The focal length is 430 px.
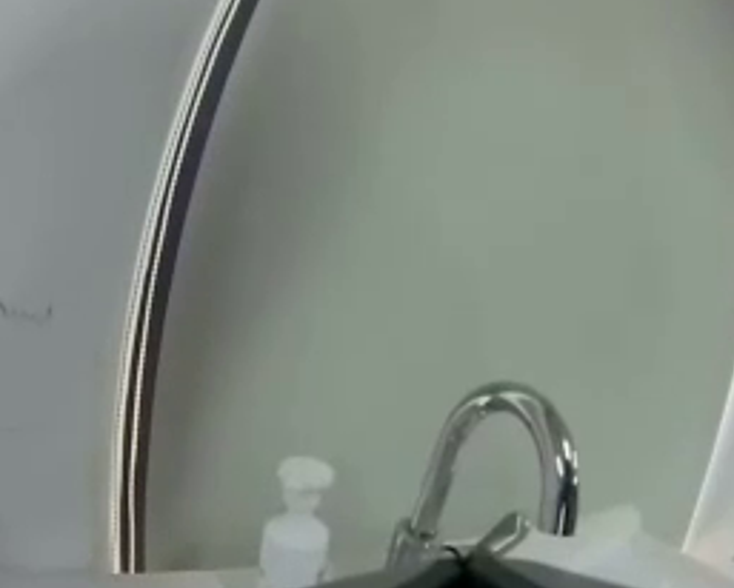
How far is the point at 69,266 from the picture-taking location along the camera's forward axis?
28.0 cm

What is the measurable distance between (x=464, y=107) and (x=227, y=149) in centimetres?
31.8

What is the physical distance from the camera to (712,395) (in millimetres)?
1008

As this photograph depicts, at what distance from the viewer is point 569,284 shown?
0.68m

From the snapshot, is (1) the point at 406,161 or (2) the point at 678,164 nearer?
(1) the point at 406,161

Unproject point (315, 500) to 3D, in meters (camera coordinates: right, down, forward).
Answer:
(-0.039, 0.140, 0.276)

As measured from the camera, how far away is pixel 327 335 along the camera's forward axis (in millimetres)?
514

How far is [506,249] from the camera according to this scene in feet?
2.02

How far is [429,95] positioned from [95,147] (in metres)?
0.41

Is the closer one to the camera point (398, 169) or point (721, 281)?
point (398, 169)

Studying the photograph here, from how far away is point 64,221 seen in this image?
0.908ft

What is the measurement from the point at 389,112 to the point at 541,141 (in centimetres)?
26.2

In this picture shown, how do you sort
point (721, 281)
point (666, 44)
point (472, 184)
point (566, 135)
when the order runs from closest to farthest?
point (472, 184) → point (566, 135) → point (666, 44) → point (721, 281)

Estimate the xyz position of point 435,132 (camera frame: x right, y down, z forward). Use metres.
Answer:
(0.086, -0.215, 0.557)

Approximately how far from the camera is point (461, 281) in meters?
0.59

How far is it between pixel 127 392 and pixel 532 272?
0.56m

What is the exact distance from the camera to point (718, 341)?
0.98 m

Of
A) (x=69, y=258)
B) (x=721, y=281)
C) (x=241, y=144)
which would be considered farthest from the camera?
(x=721, y=281)

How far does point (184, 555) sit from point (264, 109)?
20.29 inches

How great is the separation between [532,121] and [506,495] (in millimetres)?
616

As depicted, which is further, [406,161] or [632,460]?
[632,460]

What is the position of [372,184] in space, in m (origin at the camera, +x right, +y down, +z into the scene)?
(0.005, -0.134, 0.528)

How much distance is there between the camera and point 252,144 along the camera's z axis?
47.0 cm
